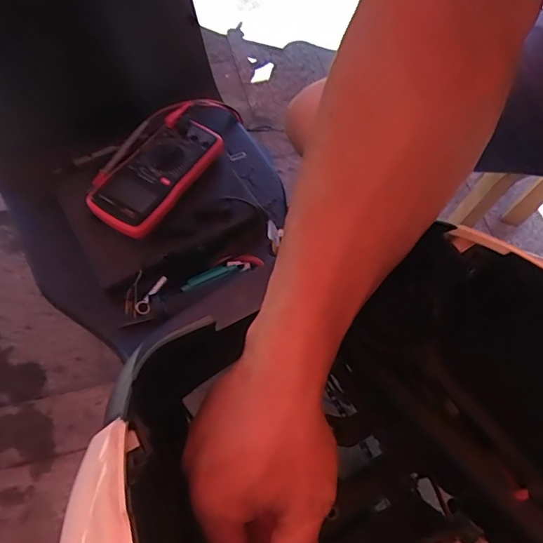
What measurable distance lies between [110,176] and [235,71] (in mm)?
601

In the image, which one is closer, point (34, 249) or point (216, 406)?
point (216, 406)

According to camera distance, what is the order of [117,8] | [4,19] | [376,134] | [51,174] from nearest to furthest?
[376,134]
[4,19]
[117,8]
[51,174]

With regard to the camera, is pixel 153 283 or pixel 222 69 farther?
pixel 222 69

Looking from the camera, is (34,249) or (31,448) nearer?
(34,249)

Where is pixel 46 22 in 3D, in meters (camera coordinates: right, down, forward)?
(-0.266, -0.294, 0.578)

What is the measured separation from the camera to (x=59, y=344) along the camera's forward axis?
2.789 feet

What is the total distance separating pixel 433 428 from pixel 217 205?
1.190 ft

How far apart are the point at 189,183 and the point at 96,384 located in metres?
0.422

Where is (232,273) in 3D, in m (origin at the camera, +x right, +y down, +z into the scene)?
(-0.047, 0.003, 0.594)

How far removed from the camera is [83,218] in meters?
0.670

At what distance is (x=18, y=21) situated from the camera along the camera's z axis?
0.560 m

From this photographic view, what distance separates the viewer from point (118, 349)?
569mm

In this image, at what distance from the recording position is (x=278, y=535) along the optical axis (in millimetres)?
237

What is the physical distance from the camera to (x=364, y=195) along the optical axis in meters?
0.224

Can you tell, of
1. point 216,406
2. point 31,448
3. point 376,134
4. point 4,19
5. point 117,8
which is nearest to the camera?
point 376,134

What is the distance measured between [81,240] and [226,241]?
0.203m

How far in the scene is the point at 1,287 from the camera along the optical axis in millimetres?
883

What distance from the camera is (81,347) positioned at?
33.44 inches

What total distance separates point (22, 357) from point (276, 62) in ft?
2.618

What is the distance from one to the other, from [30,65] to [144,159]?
23.4cm

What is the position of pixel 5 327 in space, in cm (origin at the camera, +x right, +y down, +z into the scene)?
(-46.5, 9.9, 85.6)

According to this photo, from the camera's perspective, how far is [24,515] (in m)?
0.747
